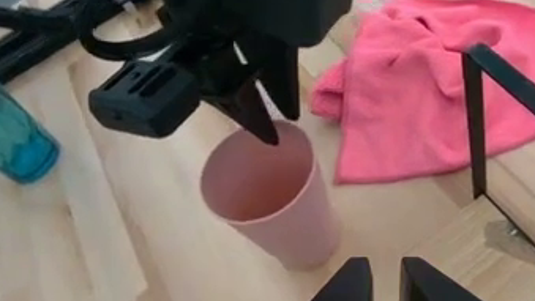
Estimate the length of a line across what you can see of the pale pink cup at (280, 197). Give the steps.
Actual span: about 7.4 cm
Endpoints: (222, 217), (323, 183)
Span in the image = sqrt((323 - 222)^2 + (217 - 183)^2) = 107 px
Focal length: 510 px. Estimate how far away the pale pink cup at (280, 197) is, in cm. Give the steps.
Depth = focal length * actual span / span in the image = 510 * 7.4 / 107 = 35.3 cm
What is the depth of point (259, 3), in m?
0.259
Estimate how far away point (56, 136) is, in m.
0.587
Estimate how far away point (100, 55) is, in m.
0.282
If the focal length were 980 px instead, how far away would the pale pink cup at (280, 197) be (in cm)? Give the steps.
Depth = focal length * actual span / span in the image = 980 * 7.4 / 107 = 67.8 cm
